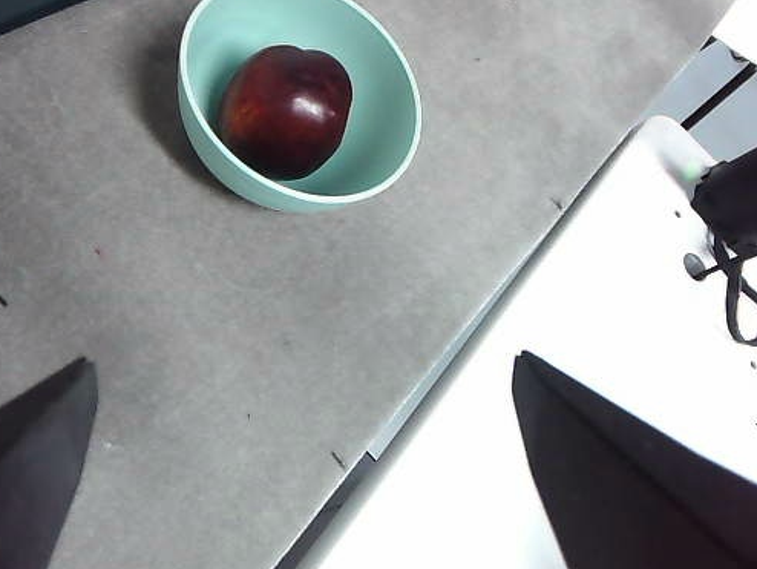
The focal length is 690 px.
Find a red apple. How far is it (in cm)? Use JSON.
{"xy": [287, 98], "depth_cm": 31.2}
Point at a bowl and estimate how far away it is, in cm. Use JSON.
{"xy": [256, 13], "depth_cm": 35.1}
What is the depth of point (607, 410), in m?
0.098
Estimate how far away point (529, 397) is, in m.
0.112
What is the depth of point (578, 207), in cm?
44.3
